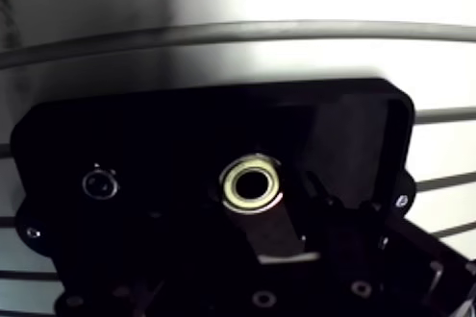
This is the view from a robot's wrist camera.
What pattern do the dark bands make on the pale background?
Stripes
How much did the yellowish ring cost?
Can't tell from the photo.
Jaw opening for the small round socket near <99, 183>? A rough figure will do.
Close to 17 mm.
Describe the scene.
A dark, tray-like black part with rounded corners fills much of the view, with a shiny yellowish ring near its middle and a smaller round fitting to the left. Behind it is a pale surface crossed by grey bands or lines. The lighting is uneven, leaving much of the black part in deep shadow.
